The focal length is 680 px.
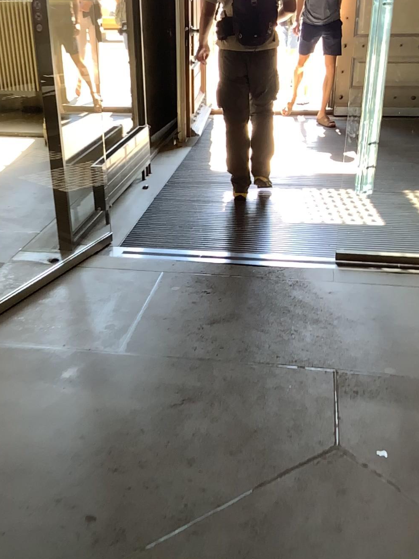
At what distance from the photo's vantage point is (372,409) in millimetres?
2455

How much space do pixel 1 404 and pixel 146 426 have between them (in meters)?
0.57

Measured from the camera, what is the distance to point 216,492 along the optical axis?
206 centimetres

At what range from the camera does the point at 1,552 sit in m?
1.85

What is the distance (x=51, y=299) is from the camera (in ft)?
10.8

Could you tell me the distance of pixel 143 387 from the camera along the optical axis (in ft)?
8.47

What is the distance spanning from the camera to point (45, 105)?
11.6ft

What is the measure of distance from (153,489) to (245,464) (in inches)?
12.3

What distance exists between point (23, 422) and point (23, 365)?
395 mm

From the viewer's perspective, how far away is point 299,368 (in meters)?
2.70

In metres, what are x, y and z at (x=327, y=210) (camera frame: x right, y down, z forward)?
(0.77, -0.45, 4.44)

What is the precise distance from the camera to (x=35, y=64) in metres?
3.49

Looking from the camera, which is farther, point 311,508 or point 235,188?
point 235,188

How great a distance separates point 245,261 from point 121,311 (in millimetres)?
842

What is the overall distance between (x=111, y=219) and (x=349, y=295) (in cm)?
170

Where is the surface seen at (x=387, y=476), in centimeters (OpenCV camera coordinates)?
(56, 62, 213)

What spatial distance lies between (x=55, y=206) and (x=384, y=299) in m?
1.83

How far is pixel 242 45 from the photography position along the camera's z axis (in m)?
4.14

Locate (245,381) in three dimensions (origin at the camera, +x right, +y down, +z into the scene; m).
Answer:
(0.14, 0.40, 2.62)
